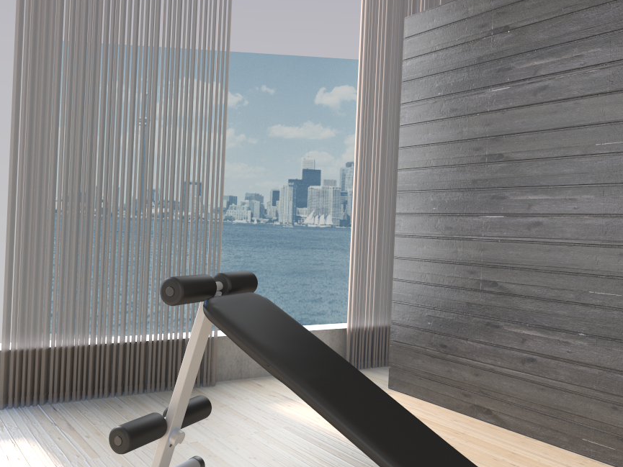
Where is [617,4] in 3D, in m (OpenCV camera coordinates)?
(1.26, -0.94, 2.62)

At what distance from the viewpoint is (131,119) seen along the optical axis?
3.26m

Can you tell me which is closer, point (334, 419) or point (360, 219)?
point (334, 419)

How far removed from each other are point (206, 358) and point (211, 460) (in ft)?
3.71

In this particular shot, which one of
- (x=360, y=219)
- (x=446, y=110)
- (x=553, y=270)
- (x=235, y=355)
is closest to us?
(x=553, y=270)

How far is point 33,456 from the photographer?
2.39 m

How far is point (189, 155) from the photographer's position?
11.3 feet

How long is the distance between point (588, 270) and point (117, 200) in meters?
2.25

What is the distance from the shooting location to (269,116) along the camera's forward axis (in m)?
32.7

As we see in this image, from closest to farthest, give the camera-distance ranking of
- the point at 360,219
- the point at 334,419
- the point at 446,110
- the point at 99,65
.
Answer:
the point at 334,419
the point at 99,65
the point at 446,110
the point at 360,219

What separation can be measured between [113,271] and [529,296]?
6.67 feet

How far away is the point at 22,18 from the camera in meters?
2.98

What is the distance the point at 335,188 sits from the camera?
3302 centimetres

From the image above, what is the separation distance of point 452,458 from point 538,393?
1.28 meters

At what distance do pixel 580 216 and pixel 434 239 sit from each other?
0.86 metres

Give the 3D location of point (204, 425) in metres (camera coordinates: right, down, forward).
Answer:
(-0.48, 0.86, 2.86)

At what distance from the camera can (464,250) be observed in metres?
3.25

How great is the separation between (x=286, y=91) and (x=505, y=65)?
30.5 m

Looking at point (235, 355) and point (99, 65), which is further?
point (235, 355)

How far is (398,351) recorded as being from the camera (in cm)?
363

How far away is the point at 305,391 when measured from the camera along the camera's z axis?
166cm

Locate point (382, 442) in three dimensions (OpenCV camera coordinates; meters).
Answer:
(0.18, 0.53, 1.62)

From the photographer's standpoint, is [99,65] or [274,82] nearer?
[99,65]
